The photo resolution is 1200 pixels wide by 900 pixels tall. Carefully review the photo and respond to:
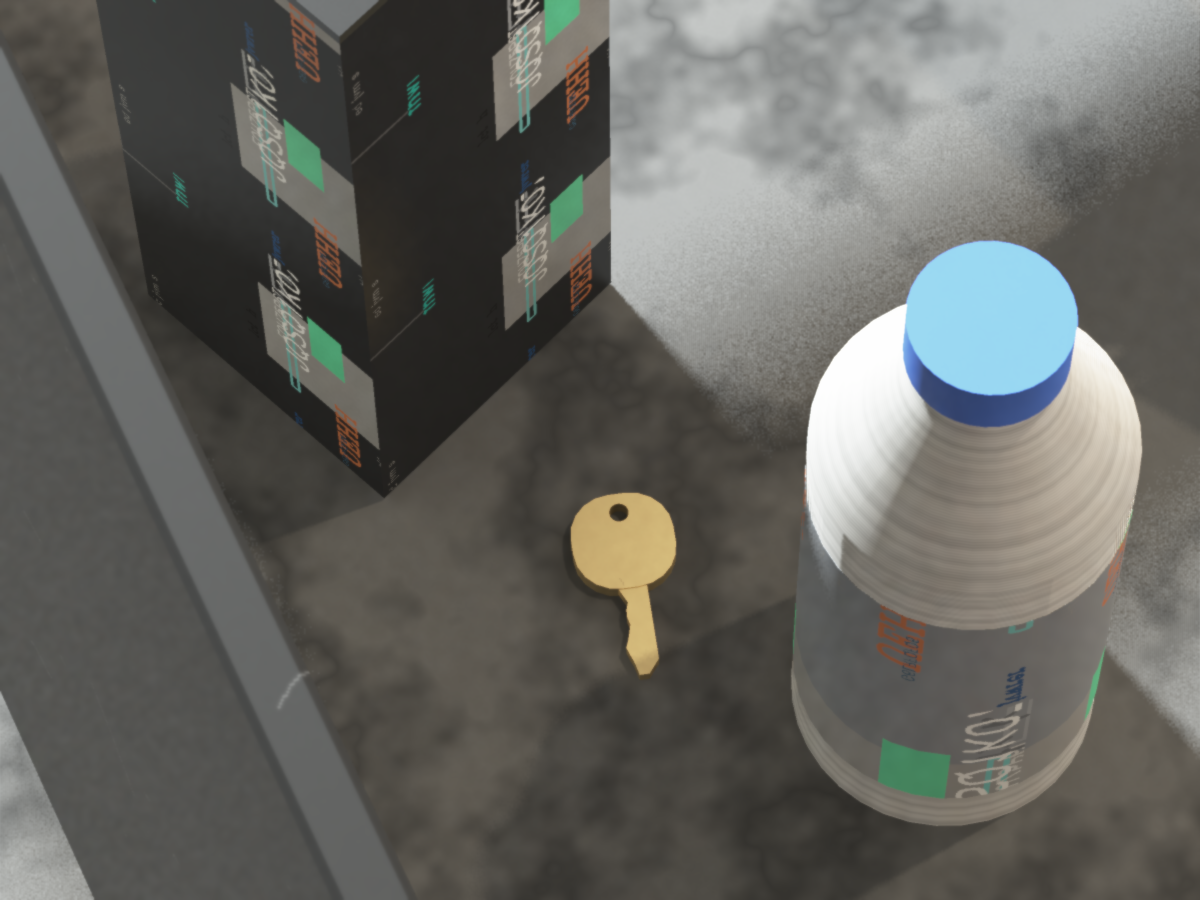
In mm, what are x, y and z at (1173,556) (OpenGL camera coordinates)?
(117, -22, -1100)

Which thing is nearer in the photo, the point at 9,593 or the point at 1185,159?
the point at 9,593

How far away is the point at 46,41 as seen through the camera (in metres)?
1.15

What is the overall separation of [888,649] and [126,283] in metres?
0.21

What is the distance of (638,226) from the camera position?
1134 mm

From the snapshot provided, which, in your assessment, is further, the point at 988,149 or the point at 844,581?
the point at 988,149

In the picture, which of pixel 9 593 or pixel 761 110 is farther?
pixel 761 110

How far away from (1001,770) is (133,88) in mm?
214

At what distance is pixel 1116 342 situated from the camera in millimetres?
1121

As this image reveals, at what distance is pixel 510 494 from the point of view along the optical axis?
3.633 feet

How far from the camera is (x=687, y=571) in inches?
43.29

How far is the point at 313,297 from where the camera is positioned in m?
1.05

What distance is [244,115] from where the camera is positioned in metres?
1.00

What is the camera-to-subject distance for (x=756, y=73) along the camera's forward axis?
3.770 ft

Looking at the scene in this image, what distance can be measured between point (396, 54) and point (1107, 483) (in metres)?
0.15

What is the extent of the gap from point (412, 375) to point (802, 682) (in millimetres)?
98

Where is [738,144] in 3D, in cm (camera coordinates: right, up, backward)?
(2.9, 6.5, -114.2)

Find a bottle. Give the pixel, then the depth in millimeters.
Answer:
[961,541], 965 millimeters
